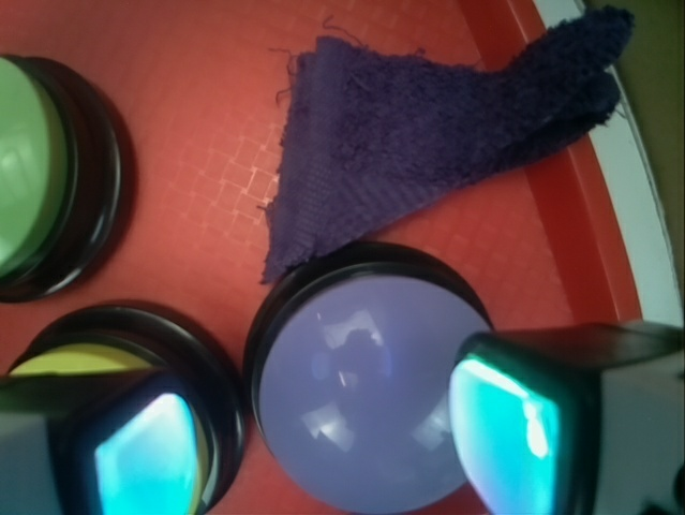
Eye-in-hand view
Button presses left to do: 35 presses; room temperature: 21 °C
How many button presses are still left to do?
35 presses
quick q: the cloth at (x=429, y=129) under 0.2 m from the cam? (yes/no)
yes
What depth would a depth sensor at the camera report for the yellow button at (x=64, y=359)? Measure in m.
0.087 m
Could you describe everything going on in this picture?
A gripper with glowing blue-green fingertips hovers over a red surface with a pale rim. Below it are domed buttons with black bases in green, yellow and blue-purple, the yellow one partly hidden by a fingertip. A dark purple piece of towel-like cloth with frayed edges lies beside them.
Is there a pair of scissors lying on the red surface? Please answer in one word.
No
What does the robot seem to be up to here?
It seems to be reaching toward the items on a red surface, perhaps to press a button or pick up the cloth.
